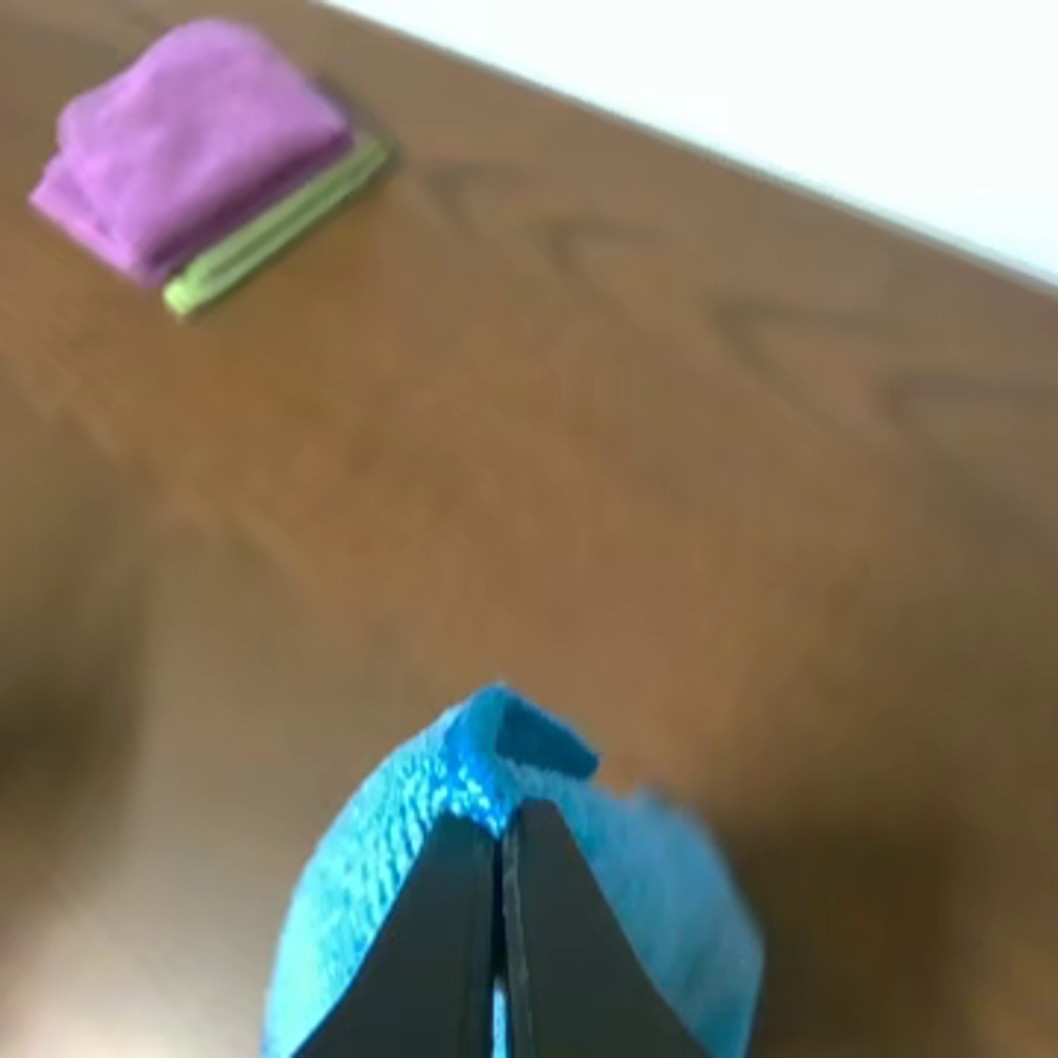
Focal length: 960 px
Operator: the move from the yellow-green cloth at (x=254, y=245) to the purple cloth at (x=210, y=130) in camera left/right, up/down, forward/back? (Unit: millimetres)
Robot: 20 to the left; 57 up; 17 back
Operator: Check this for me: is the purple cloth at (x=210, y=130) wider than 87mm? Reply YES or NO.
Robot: YES.
